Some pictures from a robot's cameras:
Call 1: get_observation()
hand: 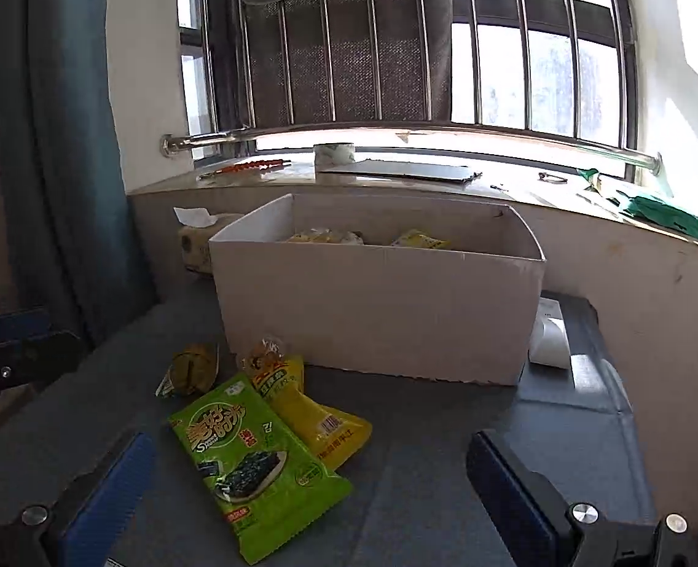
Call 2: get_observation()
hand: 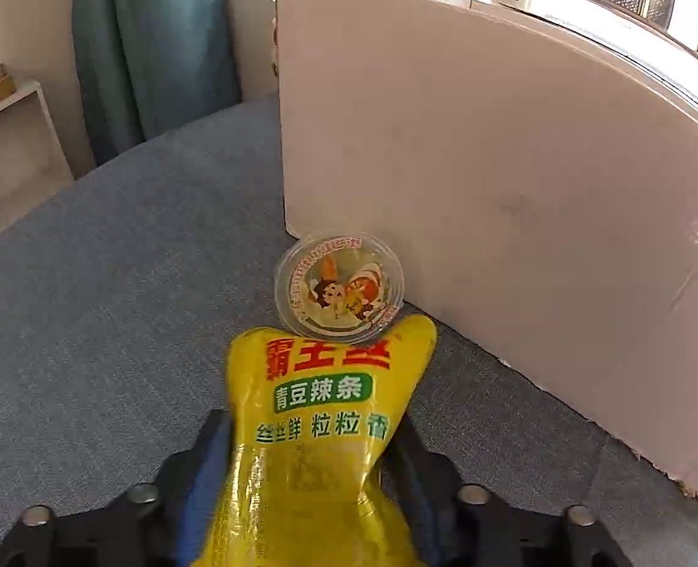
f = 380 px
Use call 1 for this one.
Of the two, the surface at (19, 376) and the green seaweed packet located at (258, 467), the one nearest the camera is the surface at (19, 376).
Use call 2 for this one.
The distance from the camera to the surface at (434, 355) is 15 centimetres.
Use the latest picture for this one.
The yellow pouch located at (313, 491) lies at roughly 8 centimetres from the camera.
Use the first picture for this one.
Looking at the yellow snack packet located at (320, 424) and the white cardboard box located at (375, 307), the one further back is the white cardboard box.
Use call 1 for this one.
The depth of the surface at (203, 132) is 100 centimetres.
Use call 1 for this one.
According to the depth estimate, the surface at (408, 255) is 28 centimetres from the camera.
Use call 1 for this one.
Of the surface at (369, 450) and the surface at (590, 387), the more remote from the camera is the surface at (590, 387).
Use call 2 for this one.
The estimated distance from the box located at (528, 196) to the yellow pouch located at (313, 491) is 10 centimetres.
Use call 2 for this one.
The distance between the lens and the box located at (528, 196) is 10 centimetres.
